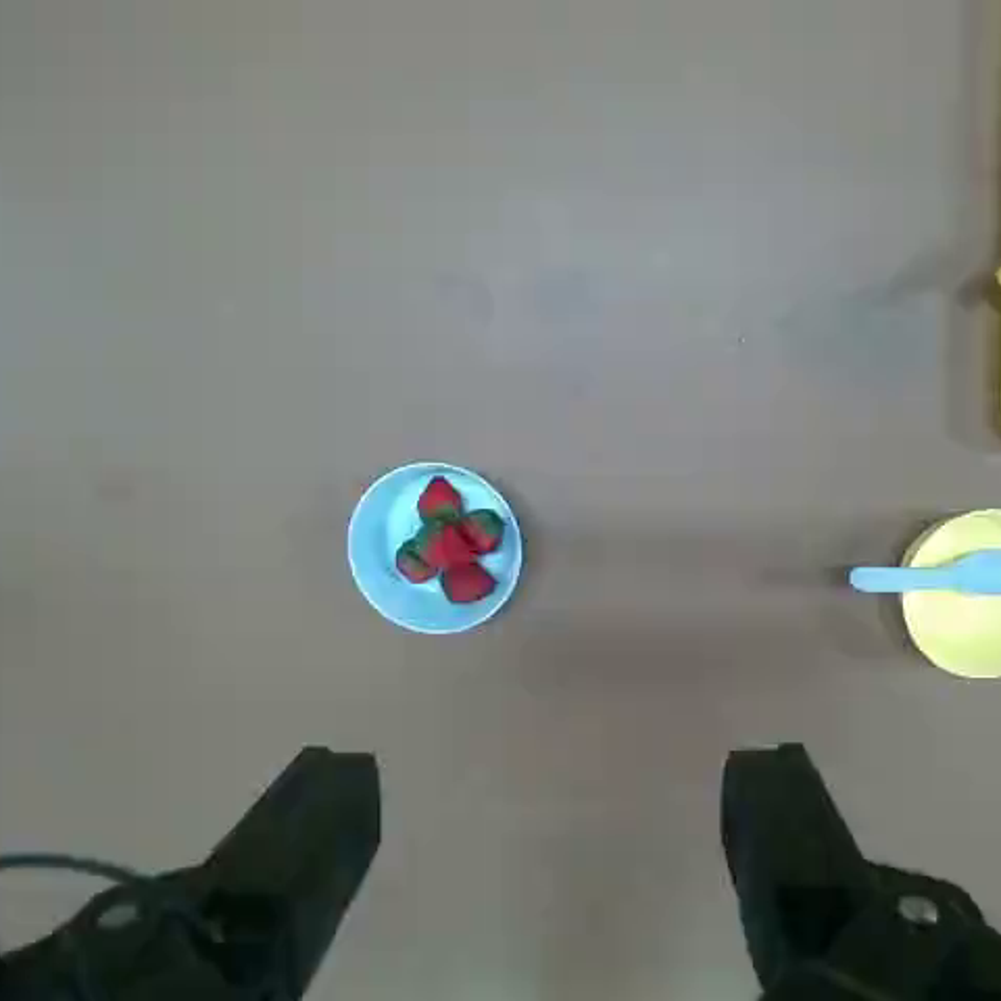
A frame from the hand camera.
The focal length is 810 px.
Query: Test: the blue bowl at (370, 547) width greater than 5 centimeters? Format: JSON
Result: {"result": true}
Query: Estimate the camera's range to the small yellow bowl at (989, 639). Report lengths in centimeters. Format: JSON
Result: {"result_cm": 57.6}
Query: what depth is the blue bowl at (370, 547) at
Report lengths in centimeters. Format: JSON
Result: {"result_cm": 56.7}
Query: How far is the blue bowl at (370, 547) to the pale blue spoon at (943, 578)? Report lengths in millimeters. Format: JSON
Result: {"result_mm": 398}
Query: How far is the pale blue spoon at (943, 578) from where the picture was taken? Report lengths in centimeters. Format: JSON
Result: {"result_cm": 55.0}
